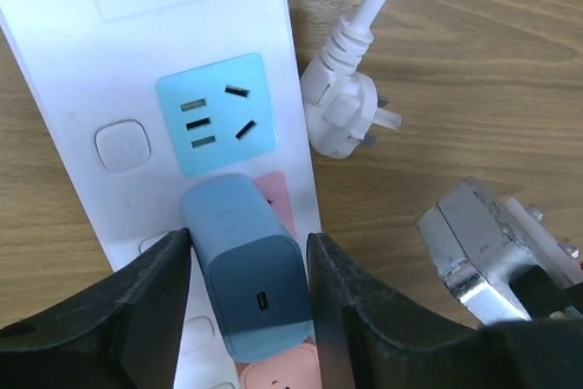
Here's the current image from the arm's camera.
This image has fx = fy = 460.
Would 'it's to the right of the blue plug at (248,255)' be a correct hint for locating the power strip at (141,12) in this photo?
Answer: no
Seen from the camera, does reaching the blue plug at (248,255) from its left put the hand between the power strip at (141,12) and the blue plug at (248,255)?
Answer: yes
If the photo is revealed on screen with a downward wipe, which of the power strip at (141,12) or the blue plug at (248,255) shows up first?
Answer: the power strip
